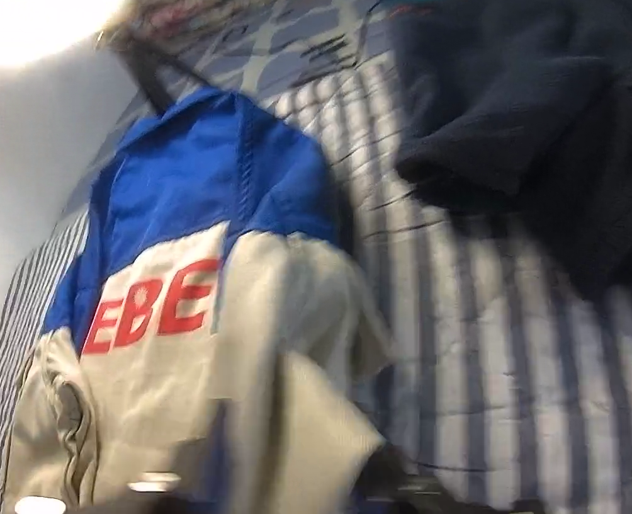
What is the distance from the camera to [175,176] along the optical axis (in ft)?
1.125

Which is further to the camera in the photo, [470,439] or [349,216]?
[349,216]

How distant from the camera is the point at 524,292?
0.157 meters

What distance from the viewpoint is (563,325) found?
140 millimetres

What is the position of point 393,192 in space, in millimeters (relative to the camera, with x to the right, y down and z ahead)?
(47, -39, 229)

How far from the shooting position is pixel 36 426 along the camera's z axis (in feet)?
0.751

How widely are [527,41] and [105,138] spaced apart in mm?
854

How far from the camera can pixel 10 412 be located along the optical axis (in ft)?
1.055

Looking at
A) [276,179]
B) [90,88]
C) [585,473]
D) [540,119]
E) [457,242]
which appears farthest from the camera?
[90,88]

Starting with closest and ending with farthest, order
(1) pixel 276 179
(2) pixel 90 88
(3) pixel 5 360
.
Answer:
(1) pixel 276 179 → (3) pixel 5 360 → (2) pixel 90 88

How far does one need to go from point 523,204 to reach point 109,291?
1.056 feet

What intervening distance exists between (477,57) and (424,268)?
0.383 feet

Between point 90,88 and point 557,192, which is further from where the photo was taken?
point 90,88

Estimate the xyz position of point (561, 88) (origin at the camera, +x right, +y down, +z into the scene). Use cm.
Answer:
(10.6, -7.5, 13.1)

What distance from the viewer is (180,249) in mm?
285

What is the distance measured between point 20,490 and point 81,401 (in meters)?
0.116

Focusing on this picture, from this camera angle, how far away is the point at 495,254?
6.88 inches

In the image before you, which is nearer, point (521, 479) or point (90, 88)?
point (521, 479)

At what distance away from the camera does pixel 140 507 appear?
64mm

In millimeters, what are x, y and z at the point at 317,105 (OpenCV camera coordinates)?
(3, -132, 322)

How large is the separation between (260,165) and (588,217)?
0.730 feet

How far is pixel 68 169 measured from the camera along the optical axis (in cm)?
67.2

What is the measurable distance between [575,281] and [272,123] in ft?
0.829
